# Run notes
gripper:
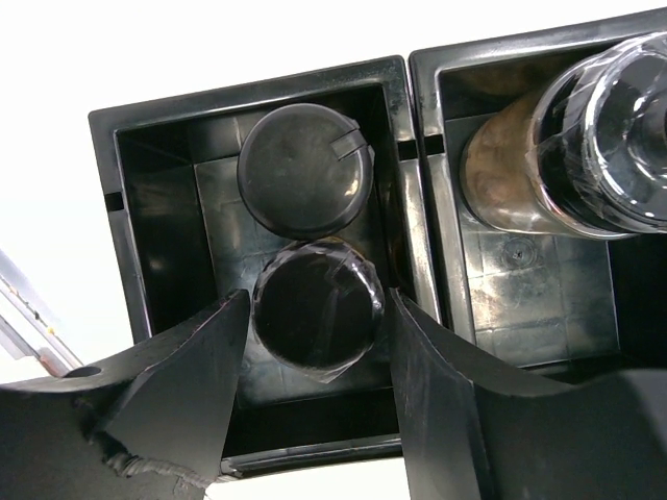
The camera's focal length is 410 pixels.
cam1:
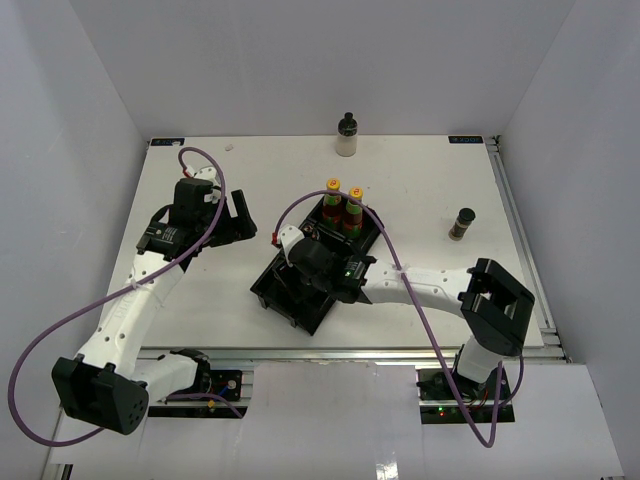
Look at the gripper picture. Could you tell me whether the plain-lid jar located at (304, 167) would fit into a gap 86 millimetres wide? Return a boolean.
true

